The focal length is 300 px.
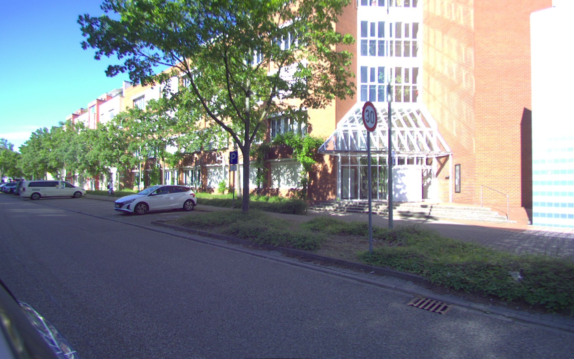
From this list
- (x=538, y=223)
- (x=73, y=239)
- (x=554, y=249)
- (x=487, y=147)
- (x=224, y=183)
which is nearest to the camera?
(x=554, y=249)

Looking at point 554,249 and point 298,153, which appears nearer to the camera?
point 554,249

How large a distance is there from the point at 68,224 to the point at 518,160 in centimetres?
2183

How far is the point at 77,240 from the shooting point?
7.93 metres

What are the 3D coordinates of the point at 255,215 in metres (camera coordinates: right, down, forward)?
(-0.99, 1.29, 10.74)

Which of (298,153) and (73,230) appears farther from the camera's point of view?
(298,153)

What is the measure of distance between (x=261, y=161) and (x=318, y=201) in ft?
22.8

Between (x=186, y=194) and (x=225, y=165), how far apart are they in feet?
38.2

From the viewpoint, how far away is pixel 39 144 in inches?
2118

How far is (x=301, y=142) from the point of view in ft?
67.5

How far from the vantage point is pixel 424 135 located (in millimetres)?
20300

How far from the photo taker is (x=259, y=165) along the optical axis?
23576 millimetres

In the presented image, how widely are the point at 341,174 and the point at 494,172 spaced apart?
8.53 m

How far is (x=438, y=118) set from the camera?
1998 centimetres

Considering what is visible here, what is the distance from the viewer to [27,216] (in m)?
14.0

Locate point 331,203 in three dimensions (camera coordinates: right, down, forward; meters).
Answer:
(3.20, 1.57, 19.45)

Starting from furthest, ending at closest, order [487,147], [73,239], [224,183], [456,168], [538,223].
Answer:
[224,183] > [456,168] > [487,147] > [538,223] > [73,239]

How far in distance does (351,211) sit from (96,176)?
41295 mm

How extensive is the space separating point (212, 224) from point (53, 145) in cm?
4840

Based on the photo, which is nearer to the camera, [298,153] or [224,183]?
[298,153]

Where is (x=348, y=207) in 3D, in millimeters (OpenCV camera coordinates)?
(3983, 1726, 18019)

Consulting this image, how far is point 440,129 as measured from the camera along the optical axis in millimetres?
19829

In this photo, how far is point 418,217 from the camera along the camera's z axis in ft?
48.2
